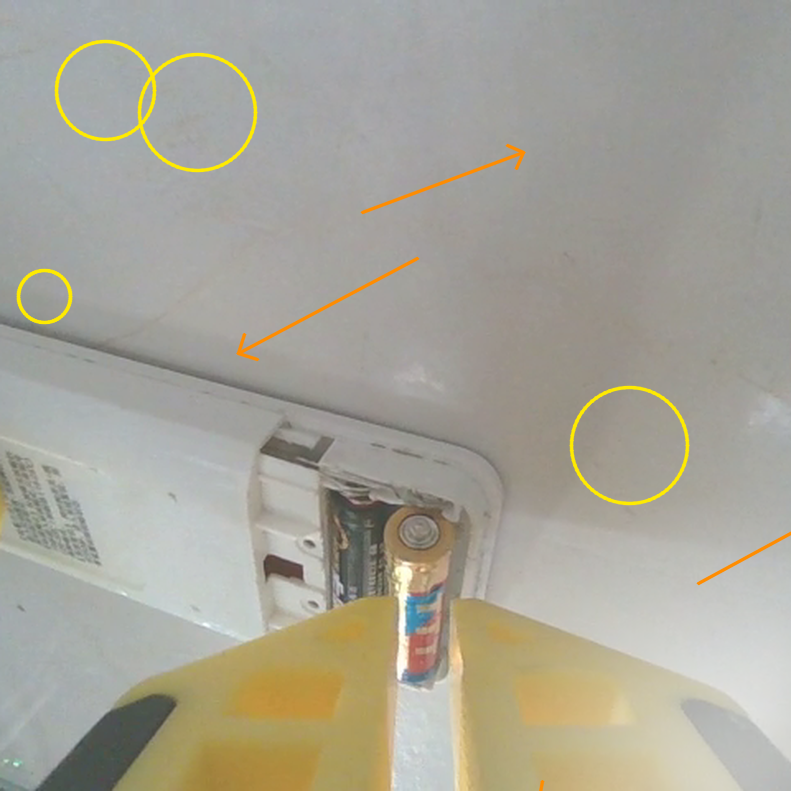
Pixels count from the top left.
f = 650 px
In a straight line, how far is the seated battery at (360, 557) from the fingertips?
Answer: About 16 millimetres
